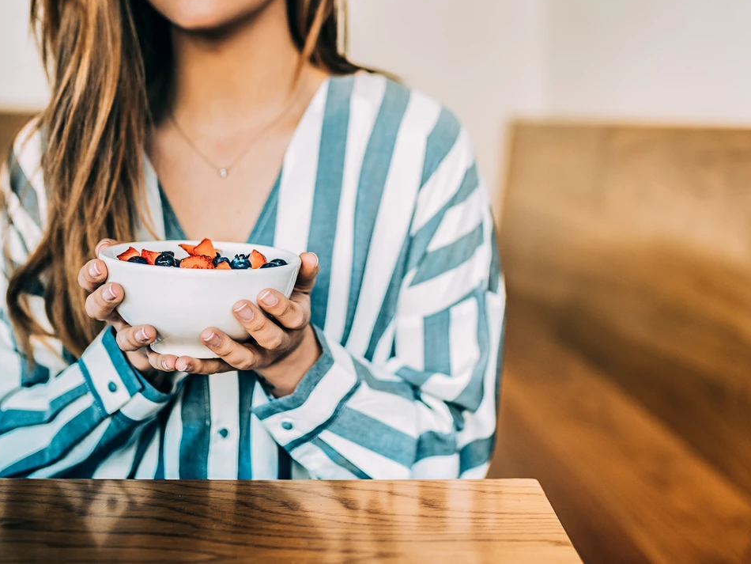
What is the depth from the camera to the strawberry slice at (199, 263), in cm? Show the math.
Edges: (179, 264), (214, 266)
Real size parallel to the image plane ≈ 2.4 cm
Size in the image = √((214 − 179)² + (266 − 264)²) = 35 px
Focal length ≈ 810 px
Distance from the camera = focal length × real size / size in the image = 810 × 2.4 / 35 = 55.5 cm
